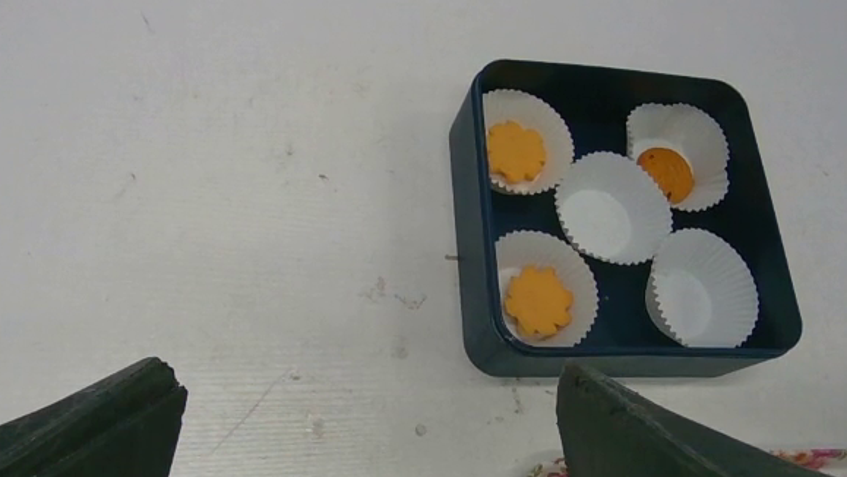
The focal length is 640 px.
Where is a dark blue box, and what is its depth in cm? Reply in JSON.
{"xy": [591, 95], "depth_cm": 42.2}
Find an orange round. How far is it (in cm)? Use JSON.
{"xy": [660, 161], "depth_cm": 44.1}
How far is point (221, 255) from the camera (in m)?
0.38
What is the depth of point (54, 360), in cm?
34.4
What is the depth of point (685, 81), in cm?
41.3
